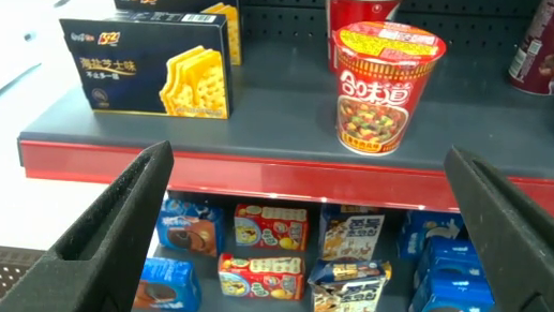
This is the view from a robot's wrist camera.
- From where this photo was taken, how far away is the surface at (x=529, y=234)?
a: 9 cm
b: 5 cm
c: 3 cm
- a
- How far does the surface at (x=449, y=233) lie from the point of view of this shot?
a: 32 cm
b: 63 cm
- b
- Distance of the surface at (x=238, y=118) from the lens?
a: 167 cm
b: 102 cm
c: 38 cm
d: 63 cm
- c
